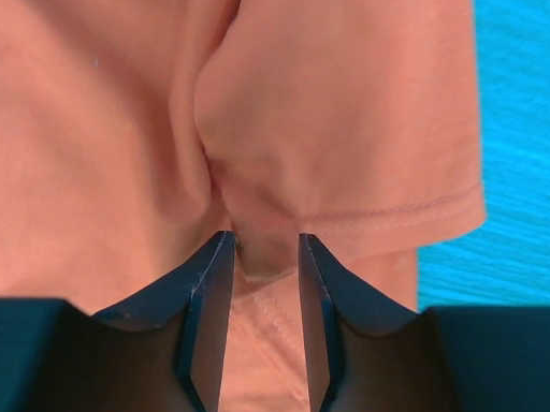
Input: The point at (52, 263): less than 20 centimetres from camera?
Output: yes
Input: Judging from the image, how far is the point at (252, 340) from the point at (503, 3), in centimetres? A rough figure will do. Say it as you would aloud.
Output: seventeen centimetres
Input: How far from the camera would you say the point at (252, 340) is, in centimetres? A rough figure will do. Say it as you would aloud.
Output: nineteen centimetres
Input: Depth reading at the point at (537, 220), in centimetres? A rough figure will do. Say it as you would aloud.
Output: eighteen centimetres
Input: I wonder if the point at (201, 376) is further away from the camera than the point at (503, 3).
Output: no
